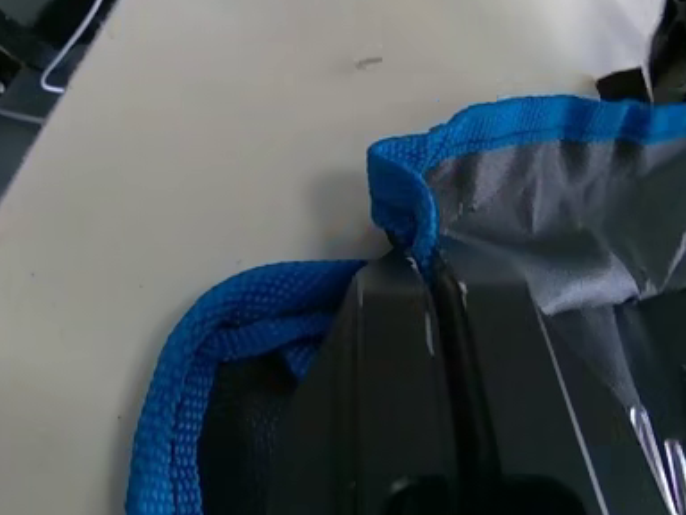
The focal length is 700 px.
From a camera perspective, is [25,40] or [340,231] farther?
[25,40]

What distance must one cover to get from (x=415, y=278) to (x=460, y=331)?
0.037 ft

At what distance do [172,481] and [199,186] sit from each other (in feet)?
0.142

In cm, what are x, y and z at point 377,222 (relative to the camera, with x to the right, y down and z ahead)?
(0.5, -0.5, 10.7)

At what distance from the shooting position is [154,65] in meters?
0.107

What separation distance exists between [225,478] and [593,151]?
10.6cm

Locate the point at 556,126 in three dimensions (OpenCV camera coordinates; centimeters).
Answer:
(4.4, -2.7, 14.2)

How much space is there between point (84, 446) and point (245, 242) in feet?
0.123

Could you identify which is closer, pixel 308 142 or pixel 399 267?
pixel 399 267

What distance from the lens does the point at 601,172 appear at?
151 mm

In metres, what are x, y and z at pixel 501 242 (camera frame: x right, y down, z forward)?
(0.029, -0.003, 0.128)

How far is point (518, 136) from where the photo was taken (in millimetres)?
135

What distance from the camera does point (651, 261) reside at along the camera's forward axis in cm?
15.7

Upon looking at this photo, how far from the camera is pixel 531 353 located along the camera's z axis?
0.070 m

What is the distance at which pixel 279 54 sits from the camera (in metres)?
0.124

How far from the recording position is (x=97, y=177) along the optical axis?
0.095 m

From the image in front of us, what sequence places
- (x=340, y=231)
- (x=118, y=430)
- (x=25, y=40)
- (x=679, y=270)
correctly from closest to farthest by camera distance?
(x=118, y=430) → (x=340, y=231) → (x=679, y=270) → (x=25, y=40)

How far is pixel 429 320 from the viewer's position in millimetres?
73

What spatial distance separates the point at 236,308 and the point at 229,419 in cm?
1.4

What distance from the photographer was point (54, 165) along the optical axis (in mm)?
92

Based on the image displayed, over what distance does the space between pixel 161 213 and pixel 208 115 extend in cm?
2.0

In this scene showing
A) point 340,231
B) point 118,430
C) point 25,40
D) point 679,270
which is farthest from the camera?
point 25,40

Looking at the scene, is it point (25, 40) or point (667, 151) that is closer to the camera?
point (667, 151)
